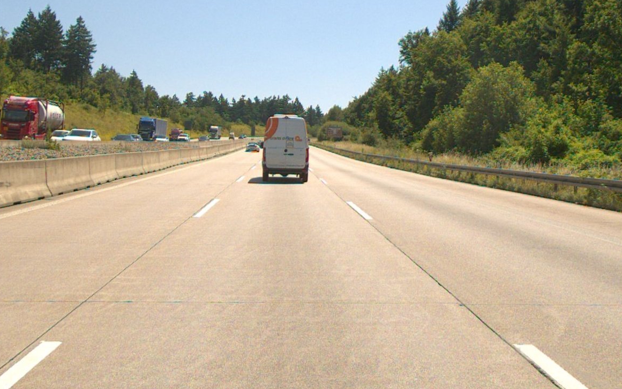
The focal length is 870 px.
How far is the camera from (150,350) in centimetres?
655

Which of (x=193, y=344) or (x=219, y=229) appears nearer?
(x=193, y=344)

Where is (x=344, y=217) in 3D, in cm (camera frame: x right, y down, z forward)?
(72, 47, 1869)

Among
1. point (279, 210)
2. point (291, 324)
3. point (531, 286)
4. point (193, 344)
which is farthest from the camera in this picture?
point (279, 210)

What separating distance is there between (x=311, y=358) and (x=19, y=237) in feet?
29.5

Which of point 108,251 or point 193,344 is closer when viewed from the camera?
point 193,344

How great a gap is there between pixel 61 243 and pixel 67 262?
7.15ft

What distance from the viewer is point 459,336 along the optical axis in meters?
7.08

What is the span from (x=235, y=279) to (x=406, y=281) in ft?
6.42

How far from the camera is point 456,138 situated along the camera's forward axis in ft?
218

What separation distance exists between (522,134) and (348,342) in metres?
49.6

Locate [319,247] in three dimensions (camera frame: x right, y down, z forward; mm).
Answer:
(120, 762, 13283)

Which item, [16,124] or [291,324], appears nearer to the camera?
[291,324]

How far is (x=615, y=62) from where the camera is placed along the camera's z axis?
59.8 m

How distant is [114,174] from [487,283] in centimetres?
2757

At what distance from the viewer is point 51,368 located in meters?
6.10

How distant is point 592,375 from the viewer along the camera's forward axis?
234 inches

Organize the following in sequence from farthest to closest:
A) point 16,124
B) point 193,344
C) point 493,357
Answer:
point 16,124 > point 193,344 > point 493,357

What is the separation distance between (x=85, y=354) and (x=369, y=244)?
25.5ft

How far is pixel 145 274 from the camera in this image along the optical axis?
10276 mm

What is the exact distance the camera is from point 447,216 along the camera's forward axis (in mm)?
19491

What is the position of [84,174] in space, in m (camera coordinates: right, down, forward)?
(-7.65, -0.66, 29.18)

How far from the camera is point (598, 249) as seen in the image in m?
13.3
